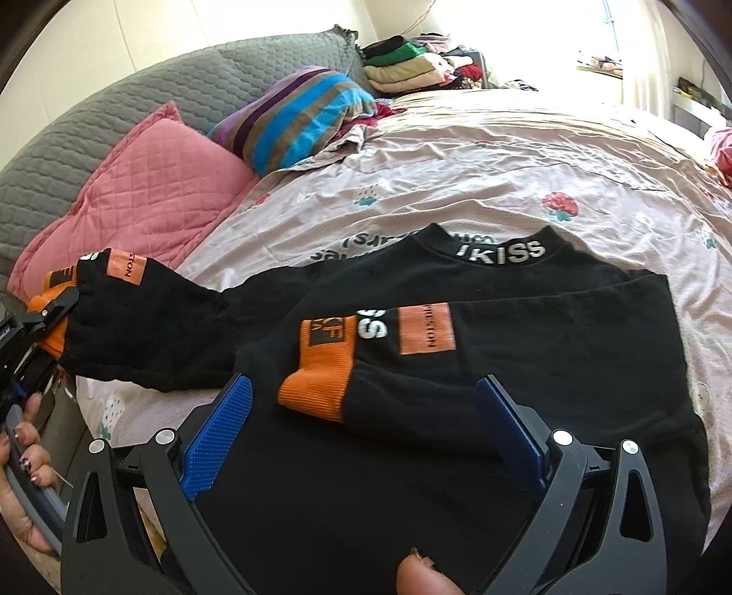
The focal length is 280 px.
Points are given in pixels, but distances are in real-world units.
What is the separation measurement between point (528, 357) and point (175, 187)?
2.429ft

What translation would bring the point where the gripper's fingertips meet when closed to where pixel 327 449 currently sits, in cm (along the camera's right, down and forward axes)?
(-2.5, 6.1, 3.6)

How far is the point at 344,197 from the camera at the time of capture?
44.6 centimetres

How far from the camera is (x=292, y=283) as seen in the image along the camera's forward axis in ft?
0.987

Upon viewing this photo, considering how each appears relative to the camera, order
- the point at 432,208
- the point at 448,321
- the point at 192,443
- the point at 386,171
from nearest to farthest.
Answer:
the point at 192,443, the point at 448,321, the point at 432,208, the point at 386,171

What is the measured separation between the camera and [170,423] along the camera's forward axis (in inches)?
8.30

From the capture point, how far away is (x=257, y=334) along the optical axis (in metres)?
0.258

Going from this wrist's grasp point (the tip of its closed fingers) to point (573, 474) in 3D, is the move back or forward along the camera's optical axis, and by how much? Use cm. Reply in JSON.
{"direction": "back", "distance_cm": 8.3}

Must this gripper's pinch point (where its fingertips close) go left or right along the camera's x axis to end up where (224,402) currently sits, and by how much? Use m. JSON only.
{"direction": "left", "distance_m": 0.052}

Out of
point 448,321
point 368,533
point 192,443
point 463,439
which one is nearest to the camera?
point 192,443

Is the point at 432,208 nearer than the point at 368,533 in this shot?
No

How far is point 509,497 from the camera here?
115 mm

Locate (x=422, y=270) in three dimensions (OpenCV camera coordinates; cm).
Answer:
(5.5, -2.9, 26.2)

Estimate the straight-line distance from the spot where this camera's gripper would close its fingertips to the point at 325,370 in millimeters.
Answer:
78

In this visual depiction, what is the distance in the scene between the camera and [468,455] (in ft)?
0.468

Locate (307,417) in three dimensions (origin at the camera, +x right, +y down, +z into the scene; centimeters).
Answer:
(-4.0, 8.3, 18.7)

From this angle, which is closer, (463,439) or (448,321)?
(463,439)

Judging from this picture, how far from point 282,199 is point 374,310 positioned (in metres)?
0.395

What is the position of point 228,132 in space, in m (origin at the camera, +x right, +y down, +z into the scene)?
(-0.389, -0.481, 0.632)

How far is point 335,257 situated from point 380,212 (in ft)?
0.329

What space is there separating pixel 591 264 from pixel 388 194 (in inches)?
12.14

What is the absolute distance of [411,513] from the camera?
4.85 inches

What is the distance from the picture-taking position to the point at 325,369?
8.00 inches

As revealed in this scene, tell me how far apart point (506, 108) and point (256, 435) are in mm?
1128

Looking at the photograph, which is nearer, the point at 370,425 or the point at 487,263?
the point at 370,425

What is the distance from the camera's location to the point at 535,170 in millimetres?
367

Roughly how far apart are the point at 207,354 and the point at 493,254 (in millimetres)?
303
